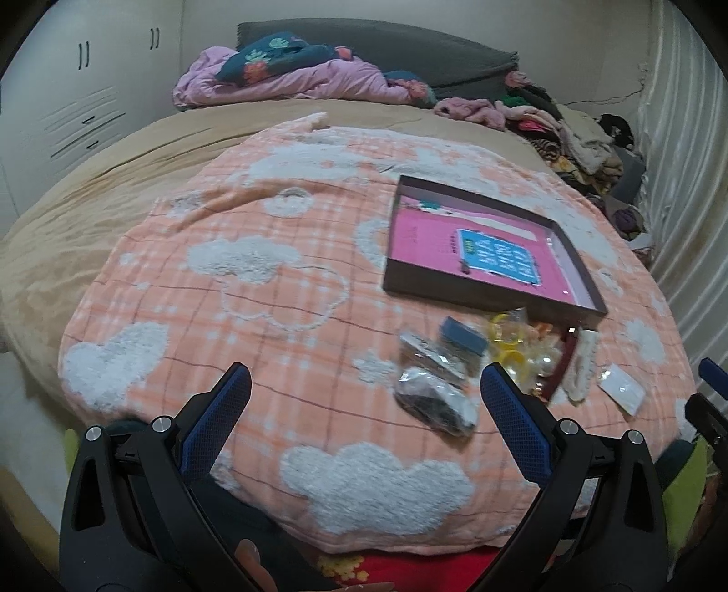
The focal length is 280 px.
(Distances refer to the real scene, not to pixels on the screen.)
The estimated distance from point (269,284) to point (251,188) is 0.20 m.
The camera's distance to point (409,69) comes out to 1.53 m.
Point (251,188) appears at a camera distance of 0.38 m.
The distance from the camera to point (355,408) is 0.21 m.
